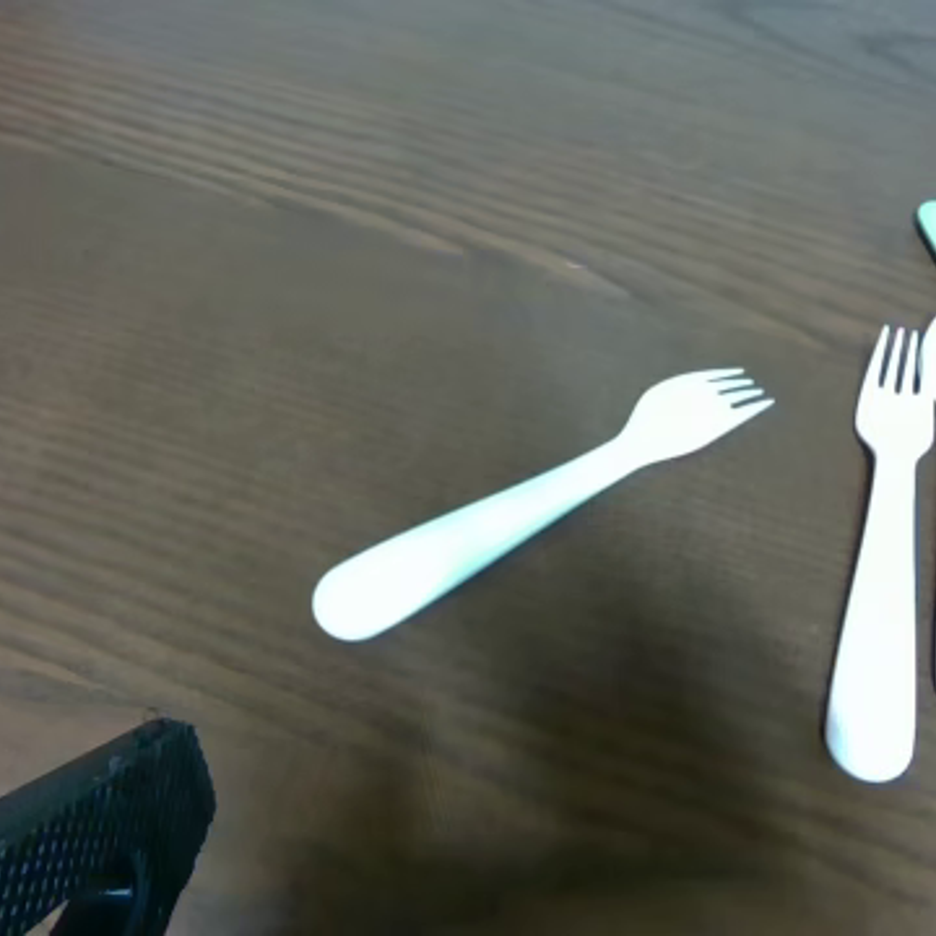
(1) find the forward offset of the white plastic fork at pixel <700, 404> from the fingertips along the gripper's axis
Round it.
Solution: Approx. 18 cm
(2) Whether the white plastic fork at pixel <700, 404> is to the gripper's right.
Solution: Yes
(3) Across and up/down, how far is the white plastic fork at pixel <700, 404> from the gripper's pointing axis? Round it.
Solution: Right: 3 cm, down: 3 cm
